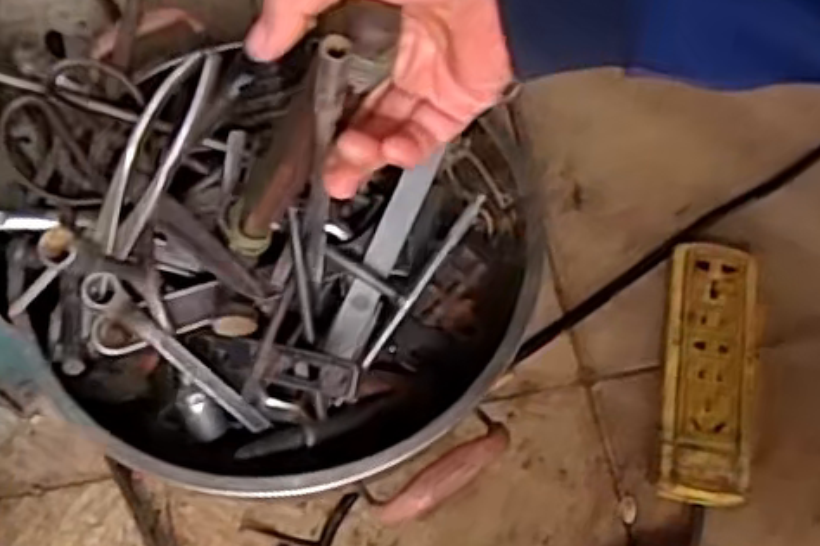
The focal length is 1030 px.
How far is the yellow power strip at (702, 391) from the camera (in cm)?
71.6
